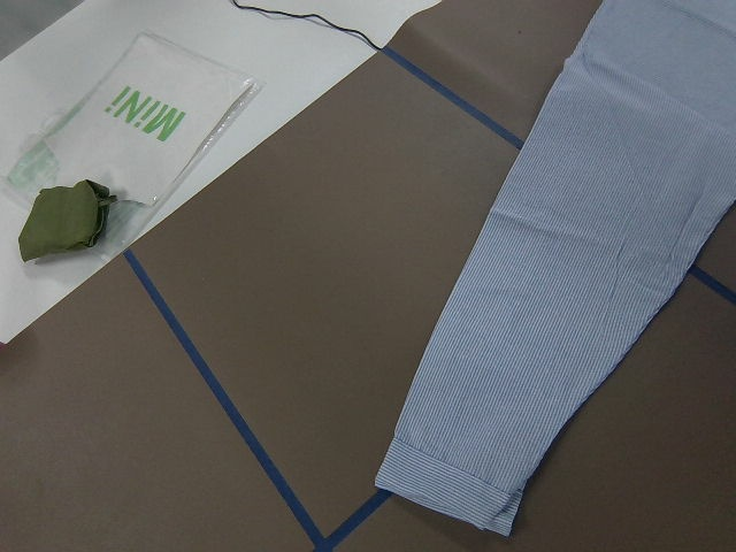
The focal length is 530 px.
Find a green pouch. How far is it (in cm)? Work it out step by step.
Pixel: (67, 217)
Edge pixels: (24, 227), (108, 208)
Size in pixels = sqrt((108 - 24)^2 + (227 - 208)^2) = 86 px
Physical size: about 12.3 cm
Depth = focal length * physical size / size in pixels = 530 * 12.3 / 86 = 75.8 cm
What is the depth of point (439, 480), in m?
0.444
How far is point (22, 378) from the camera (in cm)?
58.1
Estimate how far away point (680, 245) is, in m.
0.490
